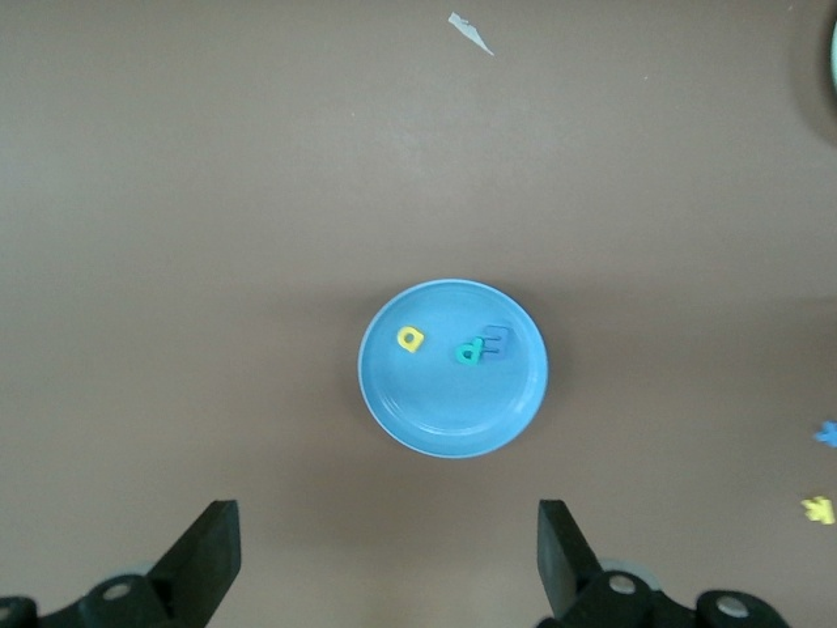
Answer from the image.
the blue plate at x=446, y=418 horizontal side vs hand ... Right
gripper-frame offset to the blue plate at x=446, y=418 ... 36 mm right, 82 mm down, 395 mm forward
